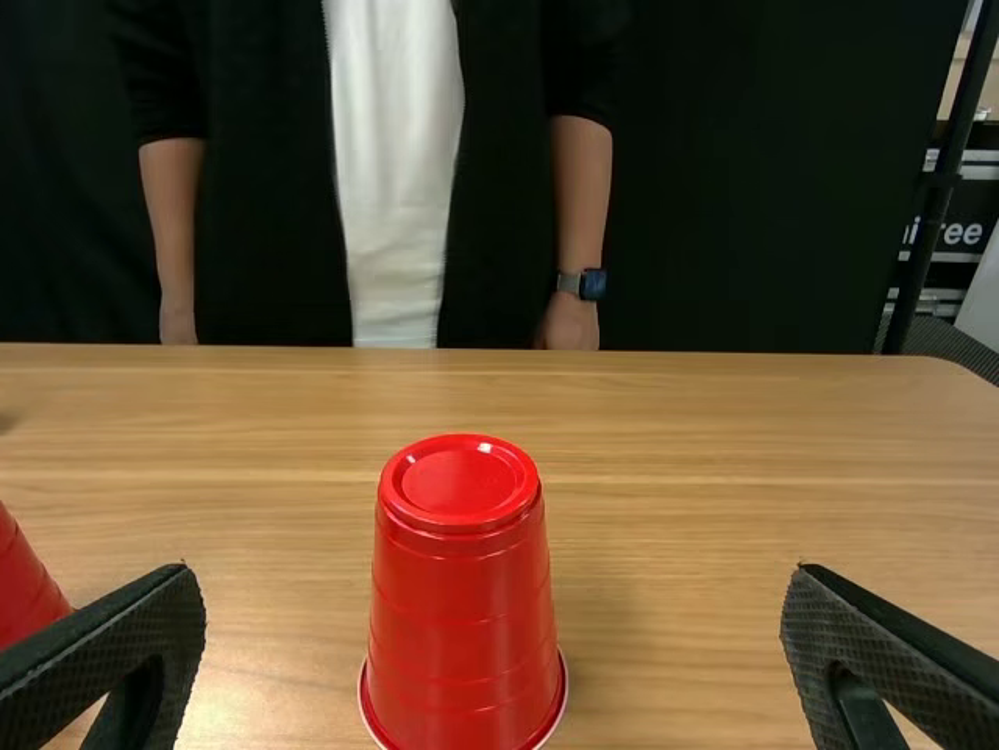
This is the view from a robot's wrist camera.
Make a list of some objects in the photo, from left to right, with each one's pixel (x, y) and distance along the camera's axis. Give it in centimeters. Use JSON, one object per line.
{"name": "red plastic cup", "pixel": [464, 653], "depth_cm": 22.2}
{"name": "smartwatch", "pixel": [589, 285], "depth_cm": 68.1}
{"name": "black metal pole", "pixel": [923, 249], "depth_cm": 101.8}

